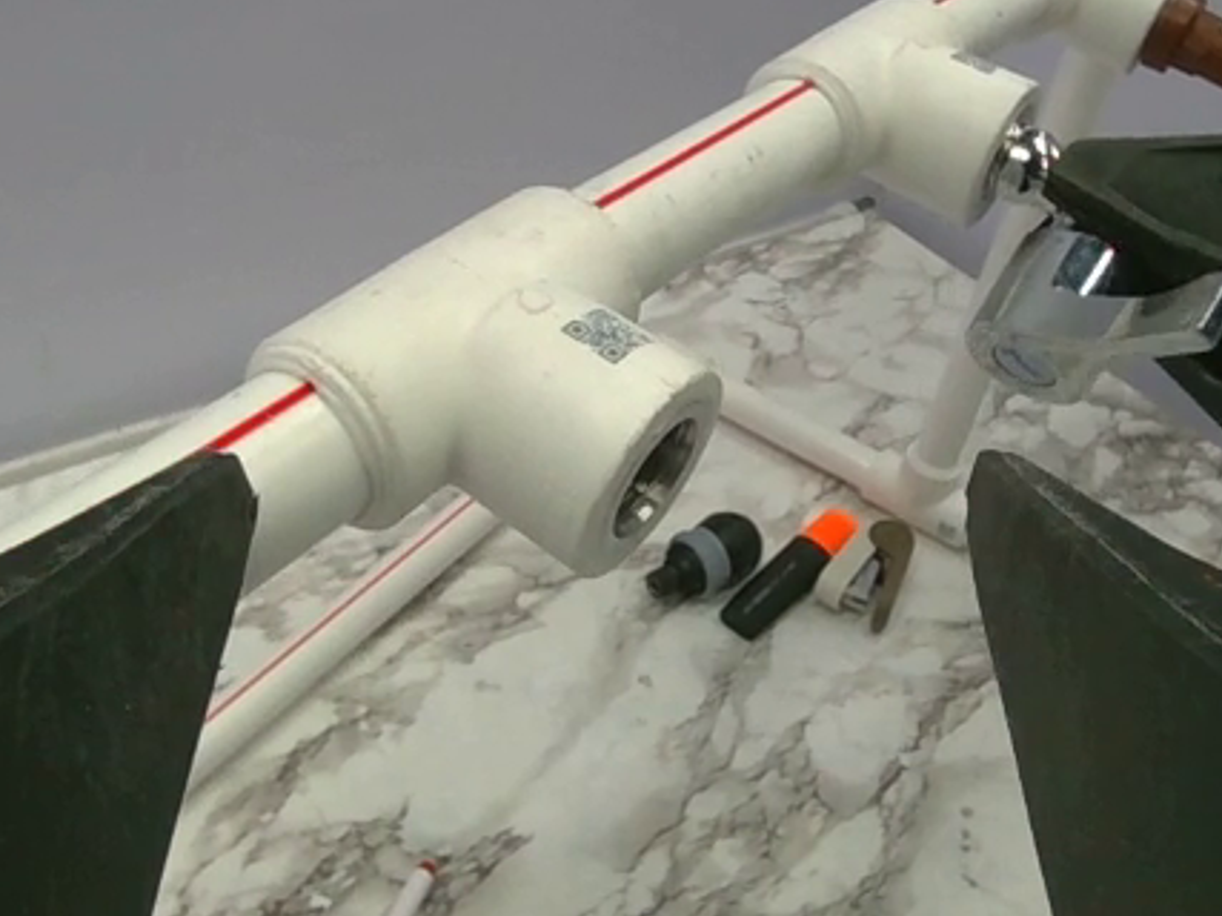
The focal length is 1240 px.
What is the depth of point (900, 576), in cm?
68.0
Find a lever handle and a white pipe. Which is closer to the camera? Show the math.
Lever handle: pixel (1051, 330), depth ≈ 26.7 cm
White pipe: pixel (244, 711), depth ≈ 56.4 cm
Comparison: 26.7 < 56.4
Answer: lever handle
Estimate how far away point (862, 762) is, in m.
0.60
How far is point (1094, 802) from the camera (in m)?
0.11
